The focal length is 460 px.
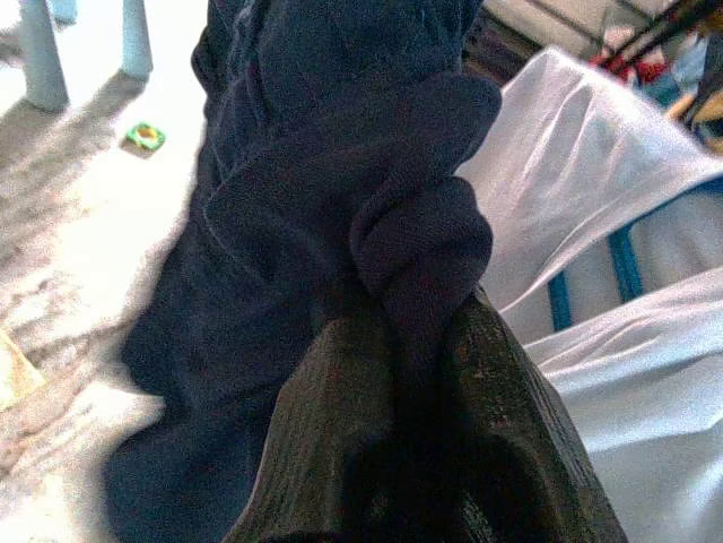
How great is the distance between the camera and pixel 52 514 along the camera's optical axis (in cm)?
62.4

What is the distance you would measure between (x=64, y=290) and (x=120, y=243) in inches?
5.21

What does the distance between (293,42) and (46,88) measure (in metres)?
1.13

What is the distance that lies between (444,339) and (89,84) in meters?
1.29

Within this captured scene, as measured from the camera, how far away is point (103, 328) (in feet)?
2.58

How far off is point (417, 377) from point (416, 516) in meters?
0.02

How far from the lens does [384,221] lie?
0.242 feet

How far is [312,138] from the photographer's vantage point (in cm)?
9.1

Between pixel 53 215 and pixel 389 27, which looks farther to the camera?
pixel 53 215

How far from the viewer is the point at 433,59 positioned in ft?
0.28

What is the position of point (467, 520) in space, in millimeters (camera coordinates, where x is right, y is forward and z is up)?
(14, 60, -33)

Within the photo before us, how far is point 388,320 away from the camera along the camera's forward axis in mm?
69

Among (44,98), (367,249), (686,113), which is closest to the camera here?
(367,249)

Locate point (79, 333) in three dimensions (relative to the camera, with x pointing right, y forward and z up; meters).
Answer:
(-0.470, 0.768, -0.110)

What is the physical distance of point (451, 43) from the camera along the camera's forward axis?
0.292 feet

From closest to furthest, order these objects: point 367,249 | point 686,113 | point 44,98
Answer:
1. point 367,249
2. point 686,113
3. point 44,98

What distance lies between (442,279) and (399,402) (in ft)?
0.06

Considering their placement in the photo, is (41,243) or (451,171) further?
(41,243)

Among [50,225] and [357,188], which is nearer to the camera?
[357,188]

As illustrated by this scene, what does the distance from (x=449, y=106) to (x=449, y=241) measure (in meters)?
0.03

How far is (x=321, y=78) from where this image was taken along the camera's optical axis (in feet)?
0.30

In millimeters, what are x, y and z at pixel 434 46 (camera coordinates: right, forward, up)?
(14, 87, 42)

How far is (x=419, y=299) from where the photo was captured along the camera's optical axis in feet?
0.23
